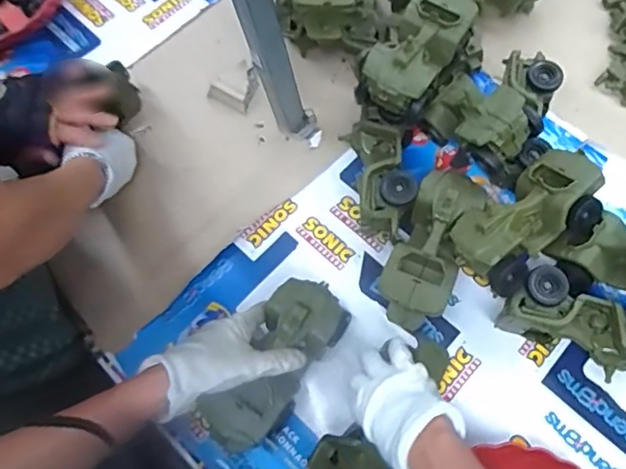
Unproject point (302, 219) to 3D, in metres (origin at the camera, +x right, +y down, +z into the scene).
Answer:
(-0.011, -0.019, 0.697)

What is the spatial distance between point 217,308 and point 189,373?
0.16m

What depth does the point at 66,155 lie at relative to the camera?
65.3cm

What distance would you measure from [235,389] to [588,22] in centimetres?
69.7

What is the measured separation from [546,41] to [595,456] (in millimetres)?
552

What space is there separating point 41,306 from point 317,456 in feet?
1.07

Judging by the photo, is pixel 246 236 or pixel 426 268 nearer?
pixel 426 268

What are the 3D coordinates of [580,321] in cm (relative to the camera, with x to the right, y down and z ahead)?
(29.3, 9.5, 55.9)

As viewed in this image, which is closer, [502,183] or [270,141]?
[502,183]

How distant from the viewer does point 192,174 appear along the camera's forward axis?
75.8cm

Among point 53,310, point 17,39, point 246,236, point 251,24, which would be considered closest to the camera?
point 251,24

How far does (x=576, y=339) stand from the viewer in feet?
1.85

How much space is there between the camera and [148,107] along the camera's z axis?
2.596ft

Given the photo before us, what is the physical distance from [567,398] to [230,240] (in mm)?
441

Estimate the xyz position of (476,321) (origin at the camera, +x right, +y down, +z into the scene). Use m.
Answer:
(0.194, 0.103, 0.622)

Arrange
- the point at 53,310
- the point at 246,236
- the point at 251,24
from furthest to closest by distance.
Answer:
the point at 246,236, the point at 53,310, the point at 251,24

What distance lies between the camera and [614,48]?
2.353 feet

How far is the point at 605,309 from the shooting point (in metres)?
0.54

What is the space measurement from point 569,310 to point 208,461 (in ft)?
1.38

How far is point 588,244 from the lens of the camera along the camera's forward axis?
556 mm

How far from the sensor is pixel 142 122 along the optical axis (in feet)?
2.58

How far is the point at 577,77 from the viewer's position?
71.3 cm
